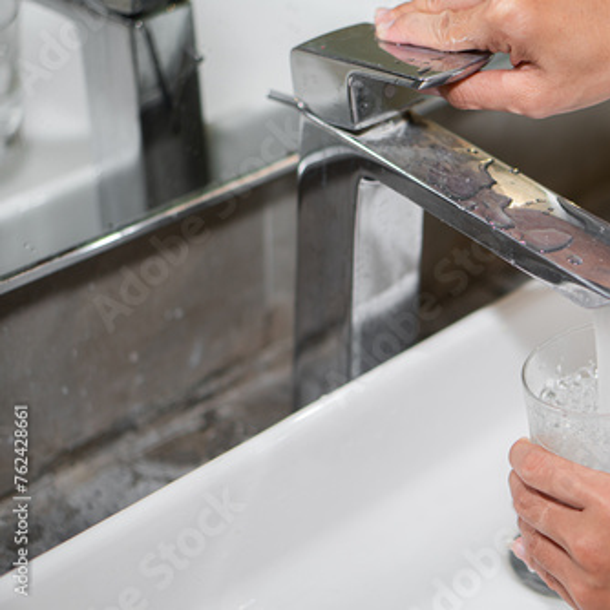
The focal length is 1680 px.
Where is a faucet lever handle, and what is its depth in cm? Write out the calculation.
Position in the image: (371, 75)
Opposite edges: (293, 81), (490, 59)
Size in pixels = sqrt((490 - 293)**2 + (81 - 59)**2) = 198 px
Physical size ~ 8.1 cm
Distance = focal length * physical size / size in pixels = 1680 * 8.1 / 198 = 68.7 cm
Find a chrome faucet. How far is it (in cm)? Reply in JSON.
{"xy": [391, 199], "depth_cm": 73.2}
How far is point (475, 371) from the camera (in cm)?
77.2
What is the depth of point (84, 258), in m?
0.747
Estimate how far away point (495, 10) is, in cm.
66.6
